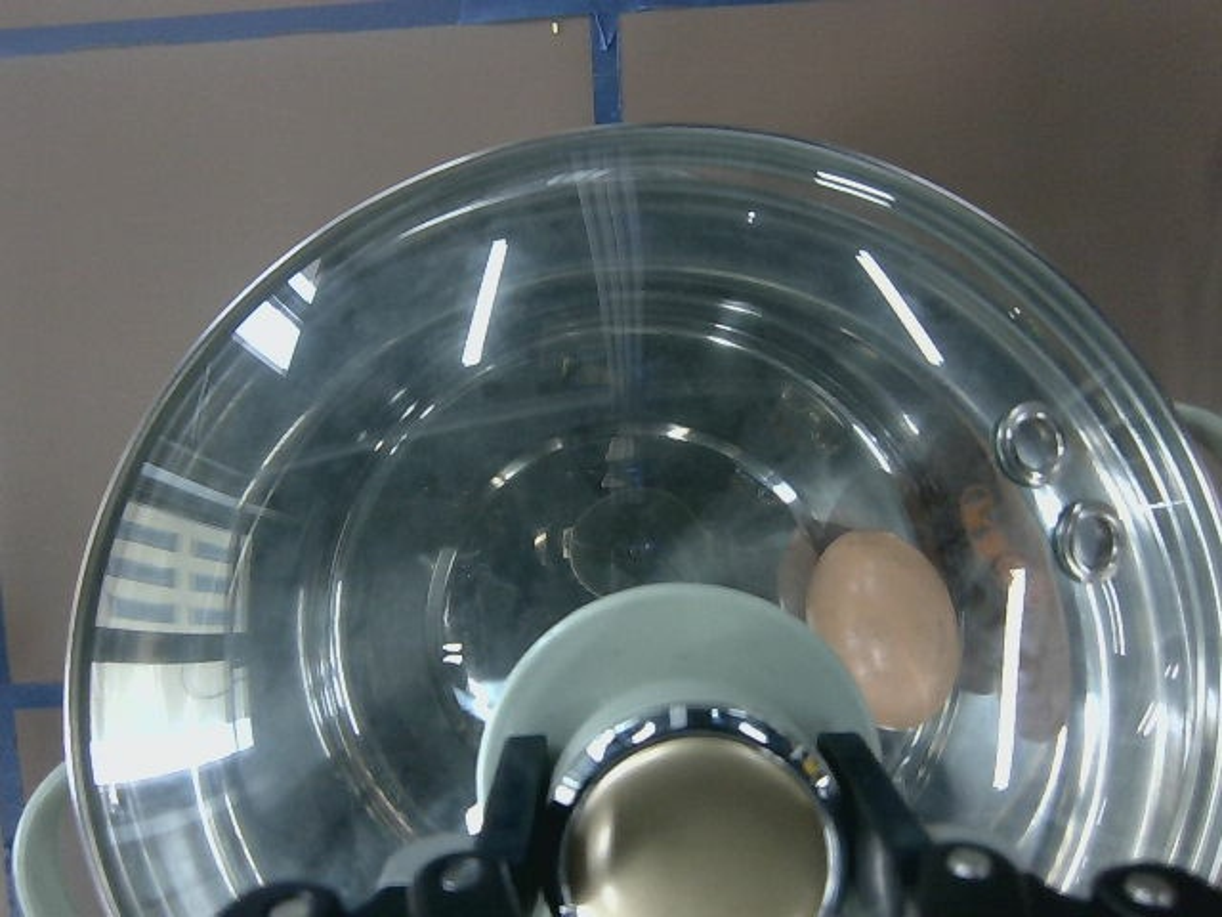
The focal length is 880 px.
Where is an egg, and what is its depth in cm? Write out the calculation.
Pixel: (881, 606)
Endpoints: (833, 540), (944, 701)
Apparent span = √((944 - 833)² + (701 - 540)²) = 196 px
Actual span ≈ 5.3 cm
Distance = focal length · actual span / apparent span = 880 · 5.3 / 196 = 23.8 cm
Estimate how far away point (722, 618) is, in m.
0.16
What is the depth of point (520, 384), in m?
0.25
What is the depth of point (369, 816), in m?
0.23
